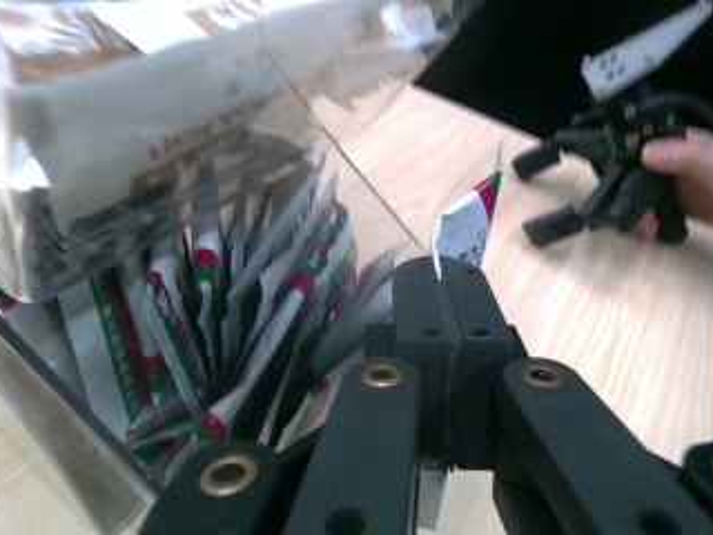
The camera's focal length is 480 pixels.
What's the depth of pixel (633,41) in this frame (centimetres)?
30.6 centimetres
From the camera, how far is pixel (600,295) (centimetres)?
33.0 centimetres
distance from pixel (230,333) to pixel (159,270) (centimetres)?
2.7 centimetres
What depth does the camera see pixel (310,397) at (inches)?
6.4 inches
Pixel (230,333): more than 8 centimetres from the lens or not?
yes
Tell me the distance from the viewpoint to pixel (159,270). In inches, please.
5.4 inches
